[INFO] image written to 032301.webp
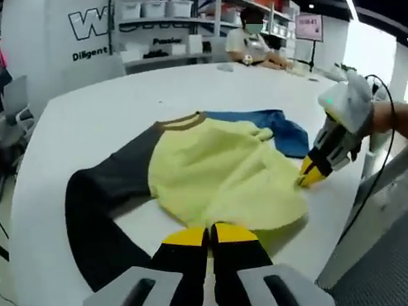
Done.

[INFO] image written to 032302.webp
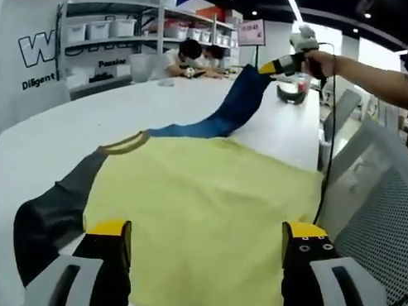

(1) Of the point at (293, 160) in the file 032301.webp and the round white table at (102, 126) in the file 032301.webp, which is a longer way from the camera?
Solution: The round white table at (102, 126) in the file 032301.webp.
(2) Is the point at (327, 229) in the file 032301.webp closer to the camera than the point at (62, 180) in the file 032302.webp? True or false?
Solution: True.
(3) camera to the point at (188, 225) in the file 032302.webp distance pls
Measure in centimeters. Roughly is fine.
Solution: 21 centimetres.
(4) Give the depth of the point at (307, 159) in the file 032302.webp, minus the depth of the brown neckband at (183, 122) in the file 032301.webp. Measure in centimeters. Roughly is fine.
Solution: -8 centimetres.
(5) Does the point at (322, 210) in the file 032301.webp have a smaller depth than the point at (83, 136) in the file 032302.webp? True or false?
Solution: True.
